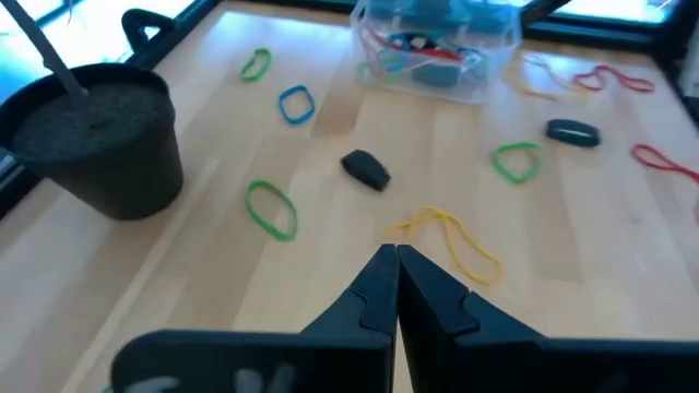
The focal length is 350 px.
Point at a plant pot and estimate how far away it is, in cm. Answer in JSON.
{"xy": [122, 174], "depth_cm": 26.9}
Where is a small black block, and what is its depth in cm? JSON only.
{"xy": [363, 165], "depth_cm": 35.7}
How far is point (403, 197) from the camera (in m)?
0.355
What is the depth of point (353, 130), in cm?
41.3
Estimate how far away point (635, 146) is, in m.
0.416
